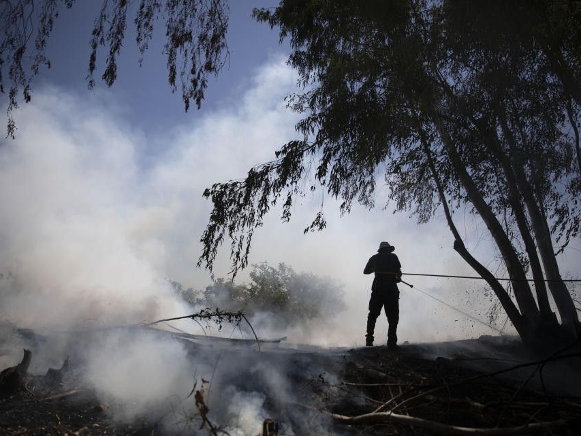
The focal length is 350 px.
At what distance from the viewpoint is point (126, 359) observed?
191 inches

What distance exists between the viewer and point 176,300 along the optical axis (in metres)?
13.5

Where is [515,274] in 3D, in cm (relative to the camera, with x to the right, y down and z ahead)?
(426, 106, 650)

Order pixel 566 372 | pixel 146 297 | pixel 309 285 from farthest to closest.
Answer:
pixel 309 285 > pixel 146 297 > pixel 566 372

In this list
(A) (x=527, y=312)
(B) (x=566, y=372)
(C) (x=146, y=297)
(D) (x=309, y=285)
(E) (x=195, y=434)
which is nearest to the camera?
(E) (x=195, y=434)

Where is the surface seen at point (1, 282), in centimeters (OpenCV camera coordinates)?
(-799, 178, 996)

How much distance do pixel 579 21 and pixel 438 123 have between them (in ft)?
8.56

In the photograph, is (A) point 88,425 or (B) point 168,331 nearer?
(A) point 88,425

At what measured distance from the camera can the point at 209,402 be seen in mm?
3825

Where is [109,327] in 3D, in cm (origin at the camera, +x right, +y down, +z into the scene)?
(-284, 172, 560)

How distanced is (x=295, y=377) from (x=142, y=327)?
277 centimetres

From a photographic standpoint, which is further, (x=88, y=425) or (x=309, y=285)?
(x=309, y=285)

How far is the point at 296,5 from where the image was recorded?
7204 millimetres

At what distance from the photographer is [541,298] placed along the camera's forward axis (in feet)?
20.6

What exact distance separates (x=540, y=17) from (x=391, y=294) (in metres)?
5.39

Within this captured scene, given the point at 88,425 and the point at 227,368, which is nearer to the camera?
the point at 88,425

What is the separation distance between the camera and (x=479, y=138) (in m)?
7.23

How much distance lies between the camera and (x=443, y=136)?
7229mm

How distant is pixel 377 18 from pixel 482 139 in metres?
3.19

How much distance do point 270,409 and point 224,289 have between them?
65.8 ft

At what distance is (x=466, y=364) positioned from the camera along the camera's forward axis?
496 cm

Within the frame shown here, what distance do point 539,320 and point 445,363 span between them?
2922mm

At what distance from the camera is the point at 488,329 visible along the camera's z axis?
22.2 m
